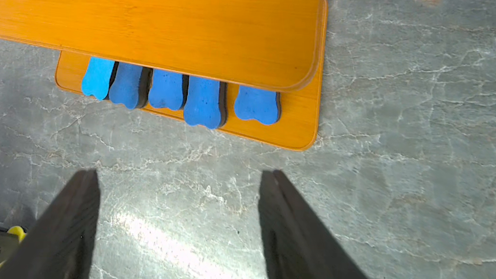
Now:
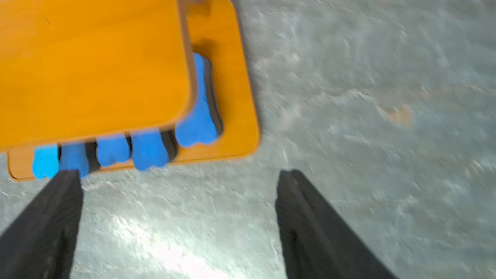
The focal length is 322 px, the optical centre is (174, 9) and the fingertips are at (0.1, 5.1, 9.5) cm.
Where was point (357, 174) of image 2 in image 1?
[392, 52]
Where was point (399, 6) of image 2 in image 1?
out of view
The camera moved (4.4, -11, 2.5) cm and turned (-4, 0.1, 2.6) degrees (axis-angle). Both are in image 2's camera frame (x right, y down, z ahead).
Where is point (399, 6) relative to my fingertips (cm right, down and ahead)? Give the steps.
Same point in image 1: out of view, so can't triangulate
Depth ≈ 25.1 cm
Right of the camera = (x − centre x) × depth / focal length = (399 − 174) × 25.1 / 322 = 17.5 cm
Down from the camera = (y − centre y) × depth / focal length = (6 − 9) × 25.1 / 322 = -0.2 cm
Offset = (right, down, depth) − fingertips = (17.5, -0.2, 25.1) − (0.1, 5.1, 9.5) = (17.4, -5.3, 15.6) cm
Would closing now pinch that exact spot? no
